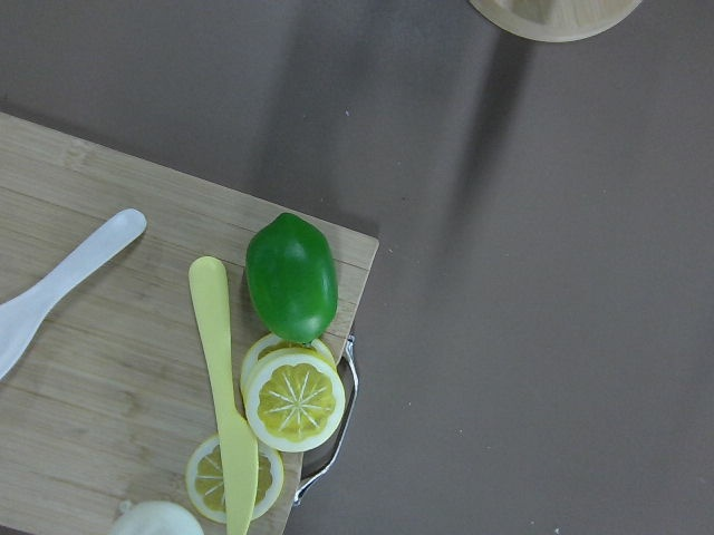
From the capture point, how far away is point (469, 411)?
0.34 metres

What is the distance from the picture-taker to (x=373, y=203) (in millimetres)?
331

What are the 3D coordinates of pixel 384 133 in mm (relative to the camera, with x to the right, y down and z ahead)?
(17, -85, 329)

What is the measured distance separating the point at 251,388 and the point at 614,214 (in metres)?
0.26

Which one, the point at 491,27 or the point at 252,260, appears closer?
the point at 252,260

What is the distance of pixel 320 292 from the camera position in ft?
0.90

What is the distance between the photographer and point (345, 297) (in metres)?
0.32

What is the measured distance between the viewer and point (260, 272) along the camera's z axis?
0.27 metres

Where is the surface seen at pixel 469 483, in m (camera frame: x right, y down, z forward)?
(0.074, 0.145, 0.344)

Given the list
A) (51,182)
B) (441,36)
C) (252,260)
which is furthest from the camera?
(441,36)

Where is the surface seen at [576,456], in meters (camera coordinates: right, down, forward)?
(0.147, 0.129, 0.347)

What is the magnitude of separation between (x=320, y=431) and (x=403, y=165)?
172 millimetres

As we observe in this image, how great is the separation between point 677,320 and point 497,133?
0.18 m

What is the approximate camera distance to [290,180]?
1.074ft

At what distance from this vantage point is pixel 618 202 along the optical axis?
1.119 feet

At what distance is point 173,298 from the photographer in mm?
309

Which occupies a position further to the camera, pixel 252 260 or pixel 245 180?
pixel 245 180

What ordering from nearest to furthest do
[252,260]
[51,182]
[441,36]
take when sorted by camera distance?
[252,260], [51,182], [441,36]

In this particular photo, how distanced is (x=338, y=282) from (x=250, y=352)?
67mm

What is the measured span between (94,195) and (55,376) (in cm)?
11.0

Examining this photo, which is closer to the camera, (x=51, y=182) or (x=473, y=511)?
(x=51, y=182)

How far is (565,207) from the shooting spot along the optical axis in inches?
13.34

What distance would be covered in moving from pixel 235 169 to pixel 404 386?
0.578 ft
